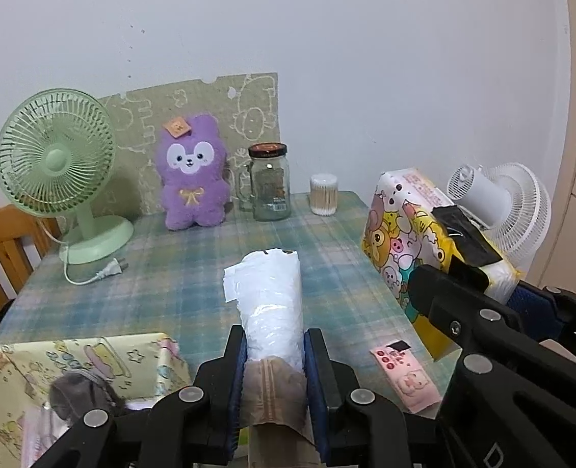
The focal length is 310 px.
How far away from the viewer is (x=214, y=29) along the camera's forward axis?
514 mm

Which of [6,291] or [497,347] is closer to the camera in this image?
[497,347]

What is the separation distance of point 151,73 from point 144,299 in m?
0.438

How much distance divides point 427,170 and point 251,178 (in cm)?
48.3

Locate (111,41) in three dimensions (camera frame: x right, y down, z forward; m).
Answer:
(-0.342, -0.394, 0.468)

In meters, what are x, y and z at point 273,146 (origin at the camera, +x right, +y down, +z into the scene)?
(-0.025, -0.162, 0.565)

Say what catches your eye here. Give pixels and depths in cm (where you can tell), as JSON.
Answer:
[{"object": "white plastic-wrapped roll", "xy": [272, 301], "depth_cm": 11.4}, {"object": "purple plush", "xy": [194, 179], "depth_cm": 55.2}, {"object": "cotton-swab tub", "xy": [324, 197], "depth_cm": 60.3}, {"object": "glass jar", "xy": [269, 184]}, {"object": "green desk fan", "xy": [58, 163], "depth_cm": 37.2}, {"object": "small pink packet", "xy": [404, 378], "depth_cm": 28.0}]

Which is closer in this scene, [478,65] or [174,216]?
[174,216]

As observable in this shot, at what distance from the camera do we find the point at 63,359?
0.684 feet

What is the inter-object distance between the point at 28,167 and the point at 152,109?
28.4 cm

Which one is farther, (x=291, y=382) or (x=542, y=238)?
(x=542, y=238)

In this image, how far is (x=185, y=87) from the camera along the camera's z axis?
0.557 m

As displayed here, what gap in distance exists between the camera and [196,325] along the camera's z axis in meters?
0.363

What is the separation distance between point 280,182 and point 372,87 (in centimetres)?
31.9

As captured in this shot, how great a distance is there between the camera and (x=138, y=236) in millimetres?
570

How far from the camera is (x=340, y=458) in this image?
0.060m

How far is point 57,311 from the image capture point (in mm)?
375

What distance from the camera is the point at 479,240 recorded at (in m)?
0.103
